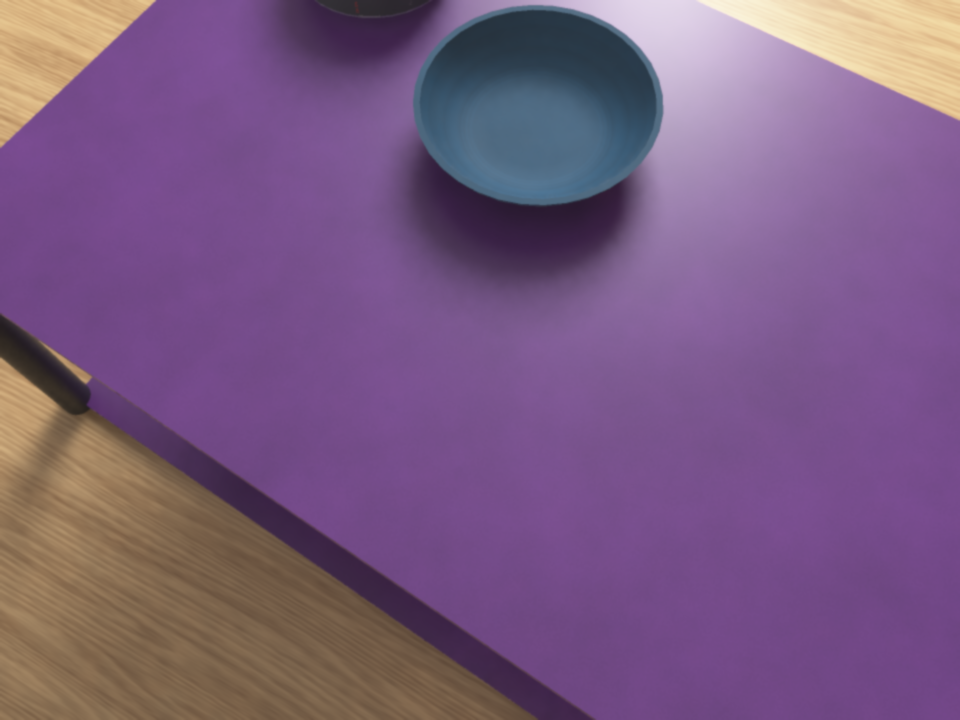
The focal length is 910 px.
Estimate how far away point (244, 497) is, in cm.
53.9
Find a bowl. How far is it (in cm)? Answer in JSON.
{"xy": [538, 105], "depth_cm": 42.0}
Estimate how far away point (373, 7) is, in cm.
43.7
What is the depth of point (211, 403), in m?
0.366
